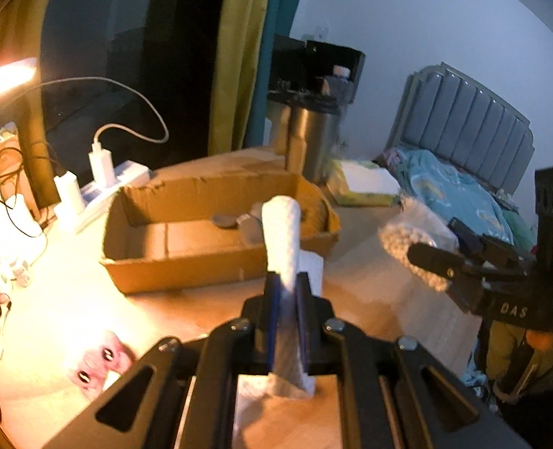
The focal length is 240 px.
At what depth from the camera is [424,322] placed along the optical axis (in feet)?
0.794

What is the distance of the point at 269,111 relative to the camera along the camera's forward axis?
1.119m

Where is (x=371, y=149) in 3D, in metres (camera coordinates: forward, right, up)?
(1.959, 0.870, 0.697)

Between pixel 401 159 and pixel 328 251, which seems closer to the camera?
pixel 328 251

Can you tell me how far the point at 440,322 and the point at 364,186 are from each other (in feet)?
0.843

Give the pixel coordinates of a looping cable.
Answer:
(166, 130)

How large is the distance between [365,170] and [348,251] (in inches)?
6.61

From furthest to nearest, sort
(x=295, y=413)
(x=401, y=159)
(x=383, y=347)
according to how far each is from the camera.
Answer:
(x=401, y=159) → (x=295, y=413) → (x=383, y=347)

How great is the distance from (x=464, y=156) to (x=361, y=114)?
1060 millimetres

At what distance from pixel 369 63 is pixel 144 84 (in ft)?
5.721

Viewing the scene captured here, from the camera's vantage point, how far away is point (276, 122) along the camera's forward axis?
1144mm

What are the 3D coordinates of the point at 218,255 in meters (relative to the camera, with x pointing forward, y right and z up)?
(0.207, -0.053, -0.028)

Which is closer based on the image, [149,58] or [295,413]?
[295,413]

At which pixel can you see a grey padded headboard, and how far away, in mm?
[466,127], 1392 mm

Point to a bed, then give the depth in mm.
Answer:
(459, 188), 1298 mm

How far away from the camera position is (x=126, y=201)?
0.264 metres

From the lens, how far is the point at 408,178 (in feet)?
3.981

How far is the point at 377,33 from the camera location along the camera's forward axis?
1.314 meters

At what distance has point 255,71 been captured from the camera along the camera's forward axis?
825 millimetres

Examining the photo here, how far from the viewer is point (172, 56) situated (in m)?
0.659
